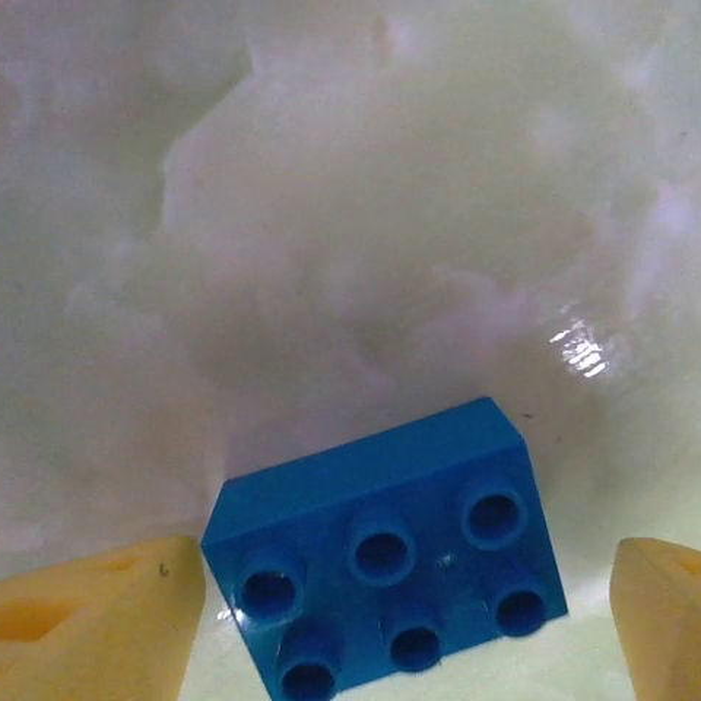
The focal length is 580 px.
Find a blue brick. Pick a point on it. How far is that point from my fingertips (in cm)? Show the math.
Where the fingertips would meet: at (406, 529), depth ~ 9.5 cm
Blue brick: at (368, 558), depth ~ 8.0 cm
Ahead = object depth - fingertip depth = 8.0 - 9.5 = -1.5 cm
Right of the fingertips ~ -0.5 cm
Down from the fingertips ~ -0.1 cm
Total distance = sqrt(ahead**2 + right**2 + down**2) = sqrt((-1.5)**2 + (-0.5)**2 + (-0.1)**2) = 1.6 cm
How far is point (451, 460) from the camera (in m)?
0.08
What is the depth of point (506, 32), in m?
0.09
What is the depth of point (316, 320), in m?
0.09
